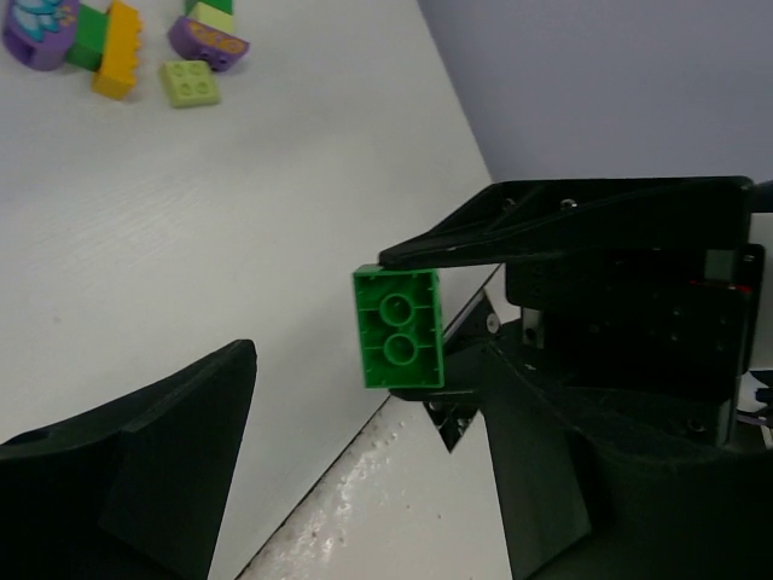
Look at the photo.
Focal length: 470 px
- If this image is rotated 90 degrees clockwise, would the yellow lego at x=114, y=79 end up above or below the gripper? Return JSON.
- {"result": "above"}
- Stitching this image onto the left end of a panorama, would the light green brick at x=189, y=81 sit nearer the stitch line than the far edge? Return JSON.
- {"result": "no"}
